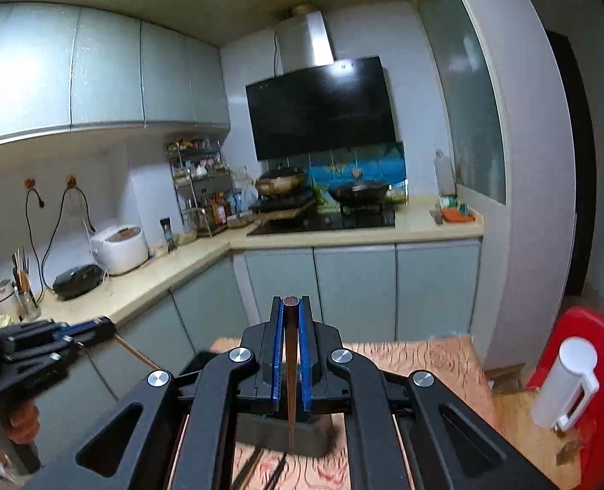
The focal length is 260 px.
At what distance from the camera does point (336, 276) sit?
116.6cm

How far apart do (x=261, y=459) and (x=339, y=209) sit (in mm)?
1370

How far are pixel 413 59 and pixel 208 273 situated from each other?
5.430 ft

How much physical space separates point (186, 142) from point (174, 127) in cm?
16.4

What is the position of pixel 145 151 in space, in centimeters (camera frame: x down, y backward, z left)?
(-51.8, -118.7, 85.8)

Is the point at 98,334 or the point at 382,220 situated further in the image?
the point at 382,220

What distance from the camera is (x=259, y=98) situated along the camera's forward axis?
1409 mm

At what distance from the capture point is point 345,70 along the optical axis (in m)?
1.205

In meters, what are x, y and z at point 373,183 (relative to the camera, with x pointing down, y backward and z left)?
(-0.297, -1.213, -0.346)

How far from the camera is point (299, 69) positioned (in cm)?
128.2

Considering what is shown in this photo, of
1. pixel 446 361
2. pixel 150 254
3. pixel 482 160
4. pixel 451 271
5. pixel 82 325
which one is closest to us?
pixel 82 325

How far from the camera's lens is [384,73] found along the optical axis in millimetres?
1248

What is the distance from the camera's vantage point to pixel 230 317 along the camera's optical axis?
1.278 m

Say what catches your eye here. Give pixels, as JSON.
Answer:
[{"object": "dark brown chopstick", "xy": [291, 379]}]

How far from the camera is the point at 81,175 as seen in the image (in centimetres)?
101.1

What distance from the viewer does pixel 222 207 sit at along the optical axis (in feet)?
5.195

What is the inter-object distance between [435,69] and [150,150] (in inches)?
67.79

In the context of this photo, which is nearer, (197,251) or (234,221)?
(197,251)
